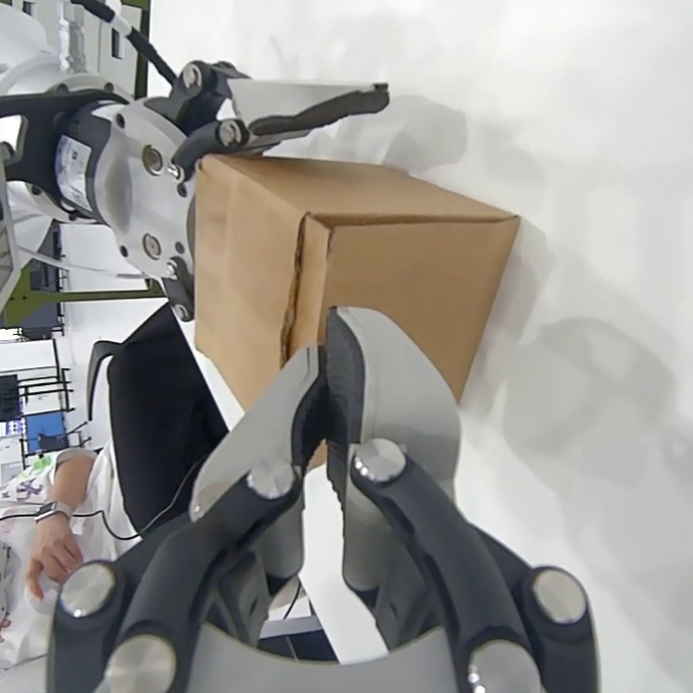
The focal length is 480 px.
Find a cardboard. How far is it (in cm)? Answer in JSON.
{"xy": [292, 239], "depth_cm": 13.2}
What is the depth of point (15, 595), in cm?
79.1
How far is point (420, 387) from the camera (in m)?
0.10
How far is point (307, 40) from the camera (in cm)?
24.9
